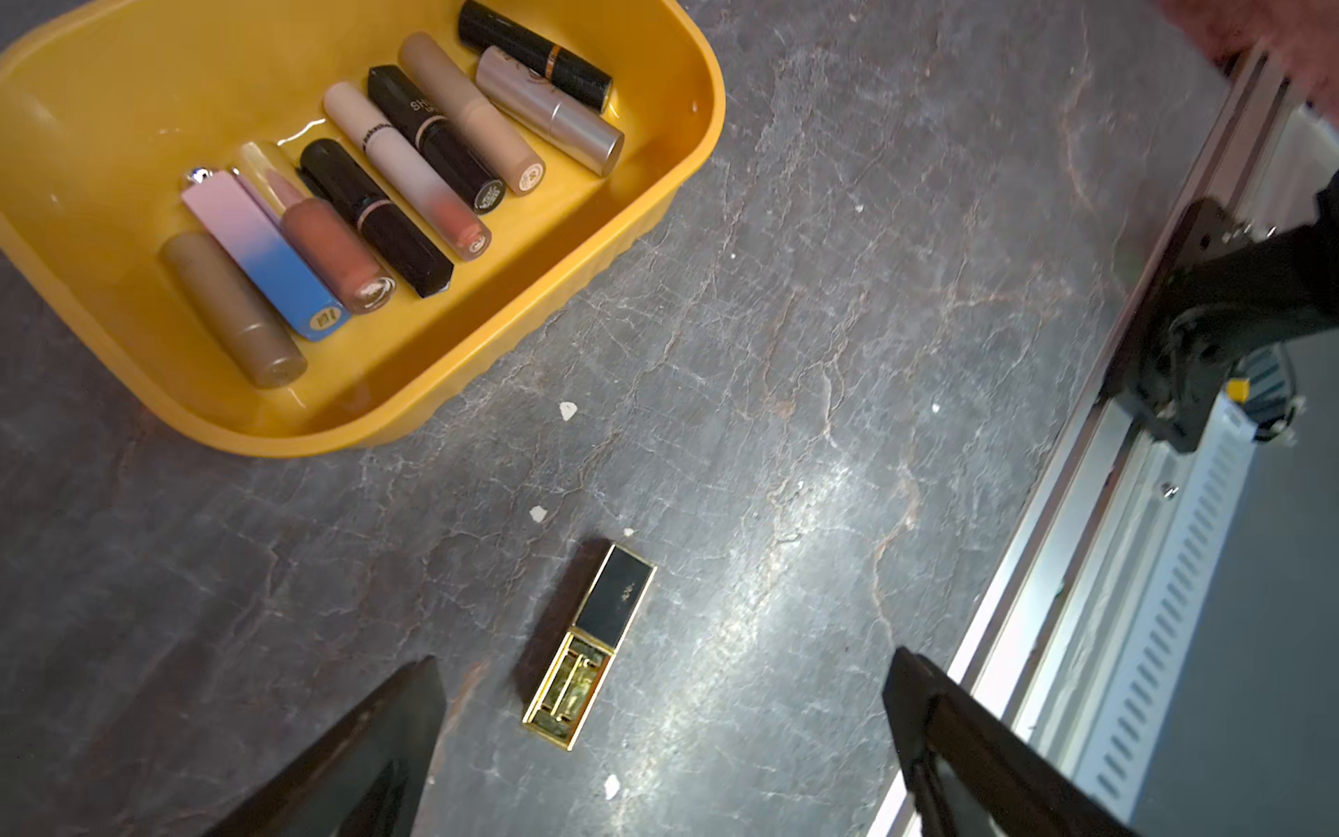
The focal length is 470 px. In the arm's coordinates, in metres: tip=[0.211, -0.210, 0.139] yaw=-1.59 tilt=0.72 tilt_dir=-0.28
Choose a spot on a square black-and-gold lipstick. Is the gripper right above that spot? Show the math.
Square black-and-gold lipstick: at (590, 644)
Going straight down, the gripper lands at: (607, 601)
Offset right in the image ~ -0.006 m
Offset up in the image ~ -0.015 m
Image right, in the arm's axes = (cos(yaw), sin(yaw)) = (cos(-1.59), sin(-1.59)) = (-0.019, -1.000)
Image up, in the arm's axes = (-sin(yaw), cos(yaw)) = (1.000, -0.019)
Move = offset right * image right + offset up * image up = -0.006 * (-0.019, -1.000) + (-0.015) * (1.000, -0.019) = (-0.015, 0.006) m
Goal = tip + move = (0.211, -0.210) + (-0.015, 0.006) = (0.196, -0.204) m
Length of the move = sqrt((-0.015)**2 + 0.006**2) = 0.016 m
Lined up (within 0.02 m)? 0.016 < 0.02, so yes
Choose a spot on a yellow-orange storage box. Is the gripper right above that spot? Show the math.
Yellow-orange storage box: at (507, 326)
Going straight down, the gripper lands at: (607, 601)
Offset right in the image ~ -0.042 m
Offset up in the image ~ 0.094 m
Image right, in the arm's axes = (cos(yaw), sin(yaw)) = (cos(-1.59), sin(-1.59)) = (-0.019, -1.000)
Image up, in the arm's axes = (-sin(yaw), cos(yaw)) = (1.000, -0.019)
Move = offset right * image right + offset up * image up = -0.042 * (-0.019, -1.000) + 0.094 * (1.000, -0.019) = (0.095, 0.040) m
Goal = tip + move = (0.211, -0.210) + (0.095, 0.040) = (0.306, -0.170) m
Length of the move = sqrt(0.095**2 + 0.040**2) = 0.103 m
Lined up (within 0.02 m)? 0.103 >= 0.02, so no
